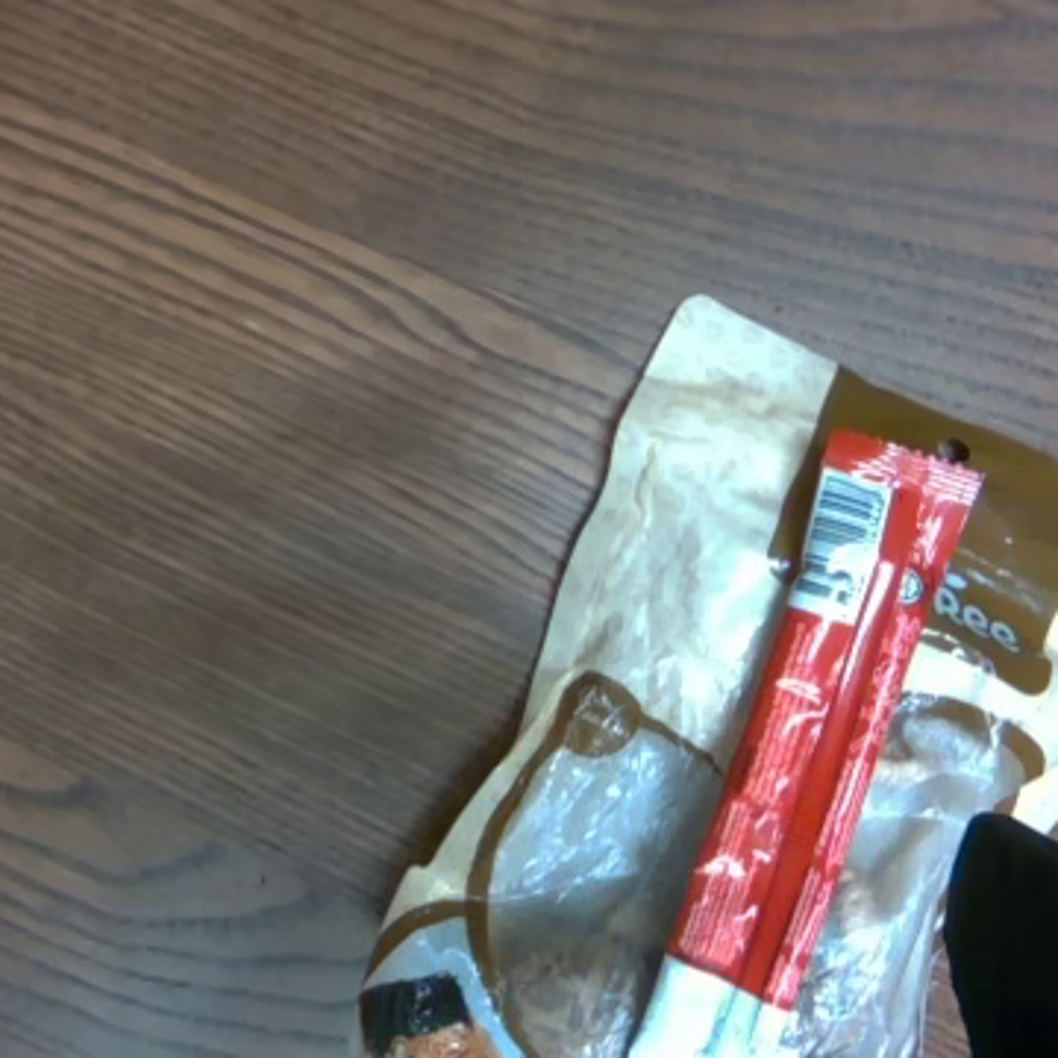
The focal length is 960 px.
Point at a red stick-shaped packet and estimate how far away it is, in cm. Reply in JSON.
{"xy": [894, 498], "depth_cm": 21.2}
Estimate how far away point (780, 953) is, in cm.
20.5
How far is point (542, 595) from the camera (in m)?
0.252
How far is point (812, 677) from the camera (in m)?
0.211
